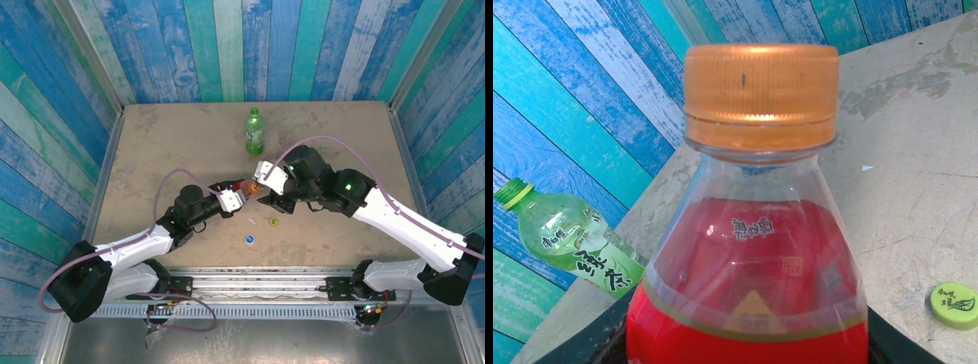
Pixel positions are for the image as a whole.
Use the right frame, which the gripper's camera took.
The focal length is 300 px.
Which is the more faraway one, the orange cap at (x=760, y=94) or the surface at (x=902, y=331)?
the surface at (x=902, y=331)
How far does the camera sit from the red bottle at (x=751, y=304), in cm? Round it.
5 cm
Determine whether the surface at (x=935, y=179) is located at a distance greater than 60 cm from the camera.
no
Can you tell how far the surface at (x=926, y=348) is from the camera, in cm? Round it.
20 cm
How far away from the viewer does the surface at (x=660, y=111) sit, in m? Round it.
0.72 m
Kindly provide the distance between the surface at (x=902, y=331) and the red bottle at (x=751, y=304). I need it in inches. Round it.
8 in
